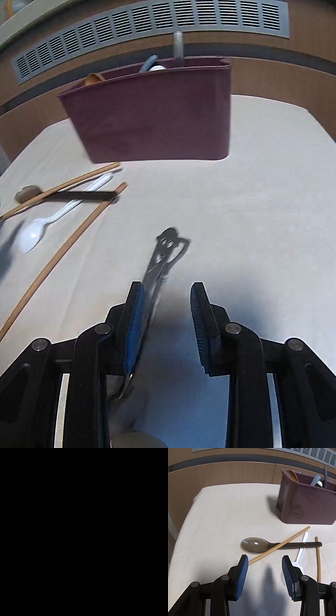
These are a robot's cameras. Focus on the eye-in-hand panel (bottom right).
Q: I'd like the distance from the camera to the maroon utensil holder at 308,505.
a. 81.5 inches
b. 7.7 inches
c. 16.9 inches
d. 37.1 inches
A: b. 7.7 inches
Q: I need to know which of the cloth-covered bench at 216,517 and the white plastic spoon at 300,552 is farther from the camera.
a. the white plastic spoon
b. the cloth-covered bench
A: b. the cloth-covered bench
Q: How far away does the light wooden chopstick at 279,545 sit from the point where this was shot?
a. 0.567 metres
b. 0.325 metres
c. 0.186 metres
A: c. 0.186 metres
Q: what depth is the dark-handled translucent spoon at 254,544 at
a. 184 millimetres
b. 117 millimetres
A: a. 184 millimetres
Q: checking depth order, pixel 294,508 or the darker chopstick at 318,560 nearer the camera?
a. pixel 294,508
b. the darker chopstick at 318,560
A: b. the darker chopstick at 318,560
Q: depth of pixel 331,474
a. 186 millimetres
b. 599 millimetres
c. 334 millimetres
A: c. 334 millimetres
